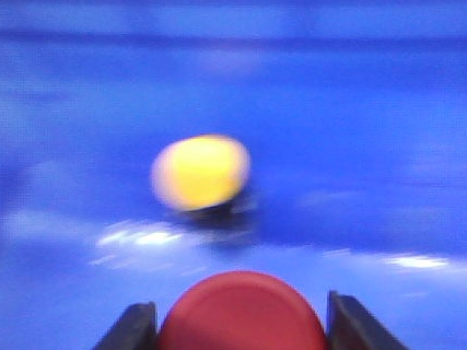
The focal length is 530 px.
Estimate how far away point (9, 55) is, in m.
0.248
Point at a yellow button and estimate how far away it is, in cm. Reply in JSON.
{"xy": [199, 172], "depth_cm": 24.6}
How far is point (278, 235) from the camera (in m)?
0.303
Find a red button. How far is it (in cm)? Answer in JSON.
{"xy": [243, 347], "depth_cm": 10.6}
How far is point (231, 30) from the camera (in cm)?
20.7
